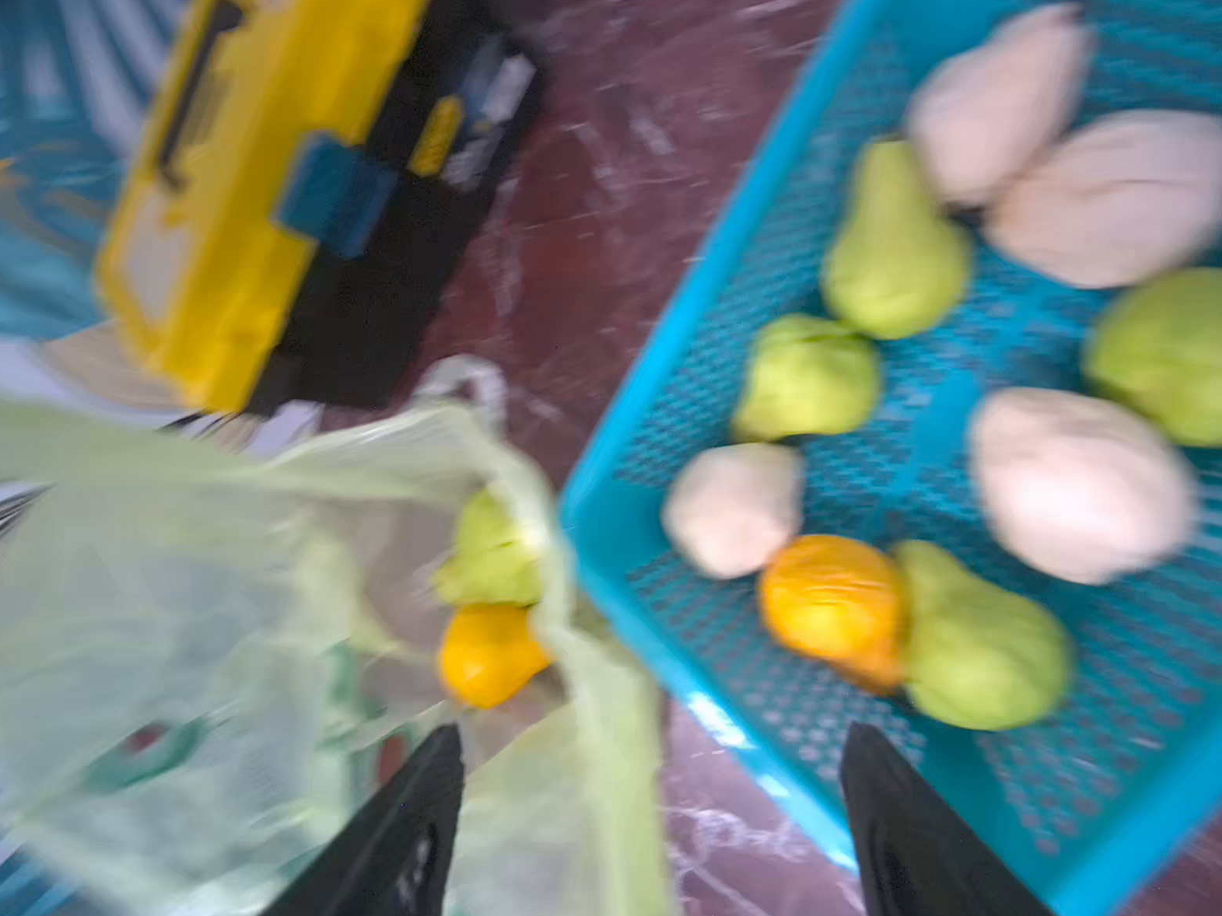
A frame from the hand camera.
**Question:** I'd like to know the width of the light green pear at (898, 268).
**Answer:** about 65 millimetres

